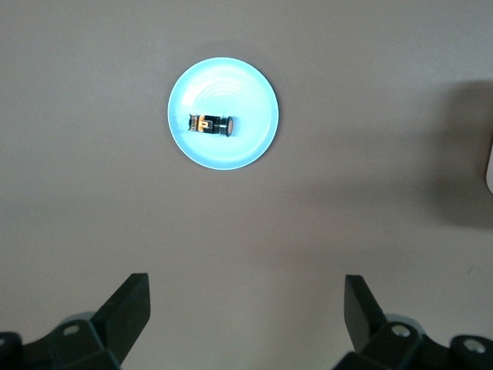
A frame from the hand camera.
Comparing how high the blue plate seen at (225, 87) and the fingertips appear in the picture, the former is higher.
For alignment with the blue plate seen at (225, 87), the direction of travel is left.
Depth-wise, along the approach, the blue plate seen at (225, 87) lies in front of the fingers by 41 cm.
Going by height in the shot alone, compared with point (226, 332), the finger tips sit higher.
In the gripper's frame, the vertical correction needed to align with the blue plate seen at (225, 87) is 16 cm up.
